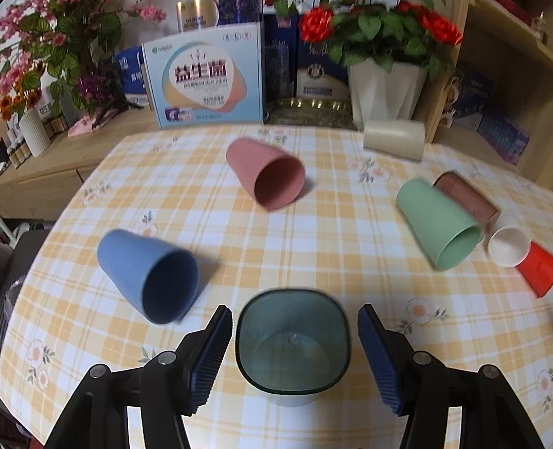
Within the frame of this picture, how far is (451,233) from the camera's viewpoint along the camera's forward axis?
201 mm

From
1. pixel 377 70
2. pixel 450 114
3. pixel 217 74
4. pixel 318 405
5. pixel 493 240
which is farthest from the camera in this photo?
pixel 450 114

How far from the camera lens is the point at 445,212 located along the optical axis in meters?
0.218

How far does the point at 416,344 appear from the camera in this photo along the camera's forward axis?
7.39 inches

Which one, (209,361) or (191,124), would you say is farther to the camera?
(191,124)

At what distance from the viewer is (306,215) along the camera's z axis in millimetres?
300

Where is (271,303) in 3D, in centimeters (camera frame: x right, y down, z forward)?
(-0.3, 4.3, 13.4)

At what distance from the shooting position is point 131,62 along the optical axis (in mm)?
581

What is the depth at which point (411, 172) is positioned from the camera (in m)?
0.370

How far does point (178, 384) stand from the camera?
0.062 m

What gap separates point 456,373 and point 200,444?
191 mm

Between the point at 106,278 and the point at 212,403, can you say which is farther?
the point at 106,278

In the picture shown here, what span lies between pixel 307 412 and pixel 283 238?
0.586ft

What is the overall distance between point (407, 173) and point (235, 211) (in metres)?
0.276

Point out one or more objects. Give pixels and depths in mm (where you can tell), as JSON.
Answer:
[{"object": "checked tablecloth", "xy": [295, 258], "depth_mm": 258}, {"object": "clear teal square-mouthed cup", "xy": [293, 346]}]

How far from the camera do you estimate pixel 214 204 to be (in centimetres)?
31.7

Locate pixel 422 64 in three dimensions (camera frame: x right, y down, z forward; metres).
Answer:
(0.228, -0.267, 0.297)

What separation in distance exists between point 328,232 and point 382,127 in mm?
224
